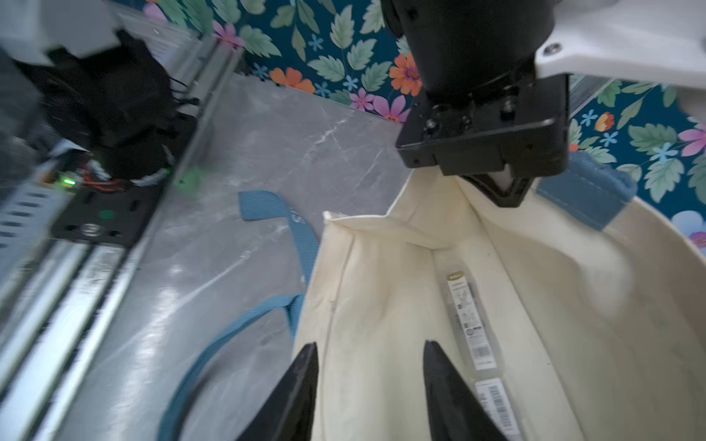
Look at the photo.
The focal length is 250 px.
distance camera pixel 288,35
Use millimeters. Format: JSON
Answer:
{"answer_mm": 477}
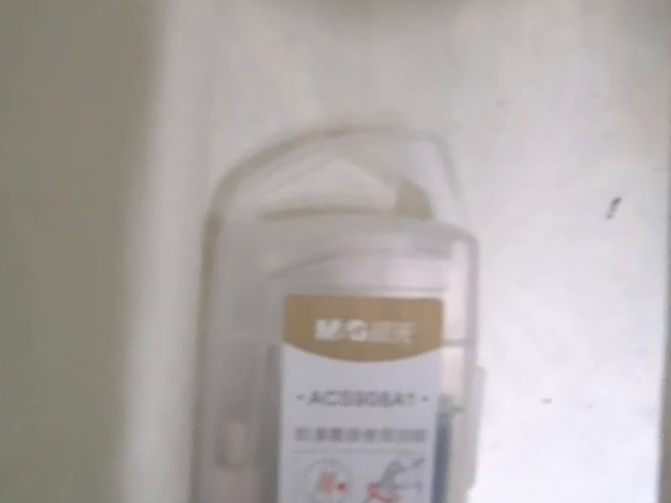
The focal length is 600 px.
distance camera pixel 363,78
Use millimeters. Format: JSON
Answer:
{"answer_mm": 119}
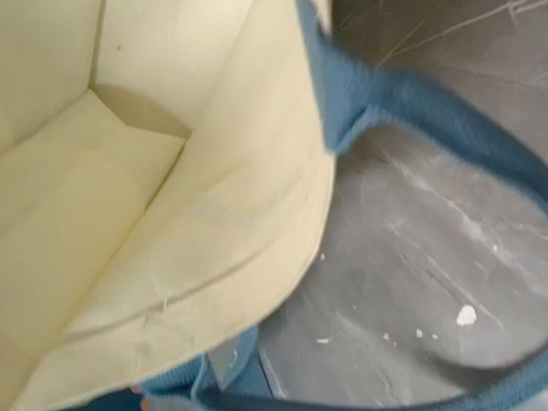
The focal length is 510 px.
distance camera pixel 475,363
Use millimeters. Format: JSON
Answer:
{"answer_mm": 234}
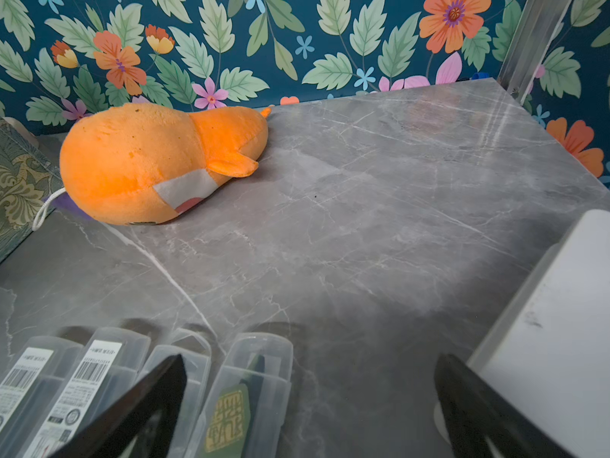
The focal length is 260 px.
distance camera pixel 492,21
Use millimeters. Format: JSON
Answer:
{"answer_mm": 324}
